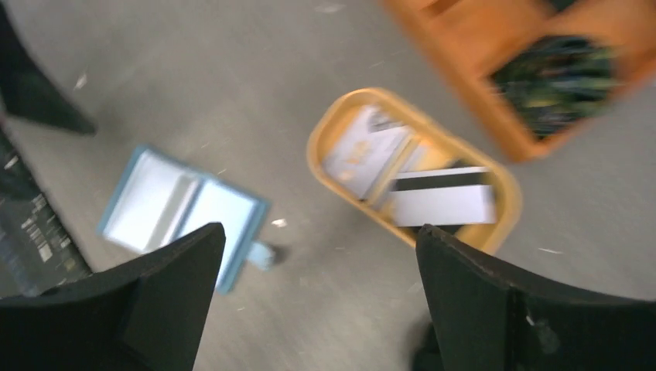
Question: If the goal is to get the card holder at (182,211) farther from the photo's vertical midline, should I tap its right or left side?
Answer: right

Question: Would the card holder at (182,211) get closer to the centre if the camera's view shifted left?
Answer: yes

